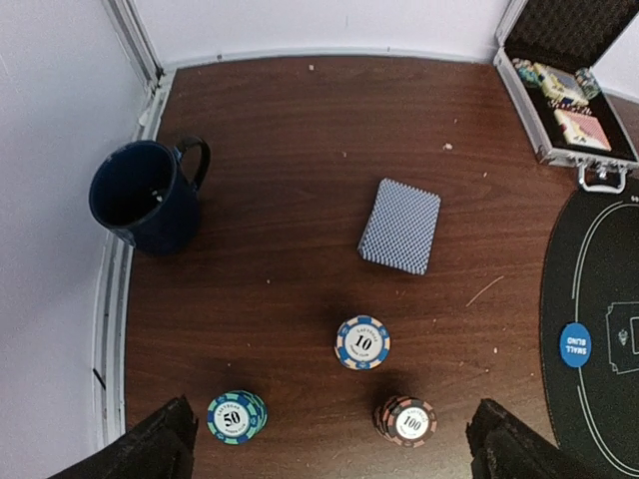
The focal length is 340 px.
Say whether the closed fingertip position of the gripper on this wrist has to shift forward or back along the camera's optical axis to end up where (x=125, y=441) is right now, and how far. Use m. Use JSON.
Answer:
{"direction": "back", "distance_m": 0.029}

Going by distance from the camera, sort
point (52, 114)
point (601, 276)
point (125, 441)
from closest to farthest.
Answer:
point (125, 441) → point (52, 114) → point (601, 276)

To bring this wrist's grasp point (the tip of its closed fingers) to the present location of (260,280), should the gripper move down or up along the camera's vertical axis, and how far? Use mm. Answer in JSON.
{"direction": "up", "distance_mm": 23}

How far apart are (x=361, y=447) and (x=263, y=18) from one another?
533mm

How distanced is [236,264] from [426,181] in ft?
0.725

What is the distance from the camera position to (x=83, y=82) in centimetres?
29.4

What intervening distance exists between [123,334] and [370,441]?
26.1cm

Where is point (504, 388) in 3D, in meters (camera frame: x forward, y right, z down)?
(0.278, 0.172, 0.136)

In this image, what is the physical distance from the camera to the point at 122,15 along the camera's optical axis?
1.063 feet

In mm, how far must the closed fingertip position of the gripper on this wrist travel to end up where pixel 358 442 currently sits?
208

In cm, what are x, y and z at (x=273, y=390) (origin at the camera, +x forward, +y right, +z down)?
(27.8, -4.9, 12.5)

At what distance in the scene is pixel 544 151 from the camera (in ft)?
1.162

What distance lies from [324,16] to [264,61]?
0.359ft

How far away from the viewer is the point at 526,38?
15.39 inches

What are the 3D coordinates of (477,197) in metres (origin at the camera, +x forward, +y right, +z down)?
(0.350, 0.168, -0.059)

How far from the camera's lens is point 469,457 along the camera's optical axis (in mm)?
256

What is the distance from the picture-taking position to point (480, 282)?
12.41 inches

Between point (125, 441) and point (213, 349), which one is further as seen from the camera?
point (213, 349)

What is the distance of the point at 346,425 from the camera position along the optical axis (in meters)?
0.268

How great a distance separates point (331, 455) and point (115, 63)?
1.772ft

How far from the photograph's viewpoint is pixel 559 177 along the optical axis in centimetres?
36.6

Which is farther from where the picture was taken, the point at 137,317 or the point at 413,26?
the point at 413,26

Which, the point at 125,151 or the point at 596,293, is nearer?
the point at 125,151

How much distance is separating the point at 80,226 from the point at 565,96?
2.263 ft

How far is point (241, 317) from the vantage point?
300 mm

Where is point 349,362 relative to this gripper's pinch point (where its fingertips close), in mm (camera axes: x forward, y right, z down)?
(146, 15, 31)

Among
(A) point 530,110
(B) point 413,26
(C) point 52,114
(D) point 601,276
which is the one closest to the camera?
(C) point 52,114
